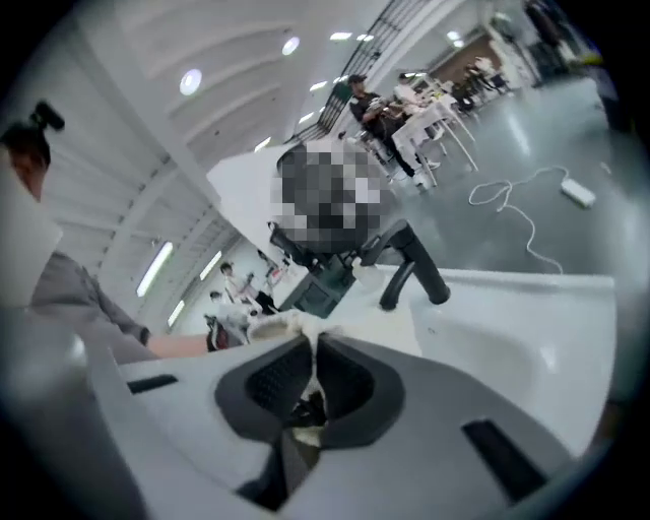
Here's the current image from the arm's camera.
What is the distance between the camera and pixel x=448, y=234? 88.5 cm.
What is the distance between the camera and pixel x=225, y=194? 301.8 cm.
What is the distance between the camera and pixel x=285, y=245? 250.8 cm.
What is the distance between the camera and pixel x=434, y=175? 157.0 cm.
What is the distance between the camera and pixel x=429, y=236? 106.3 cm.
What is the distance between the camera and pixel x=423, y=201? 144.3 cm.
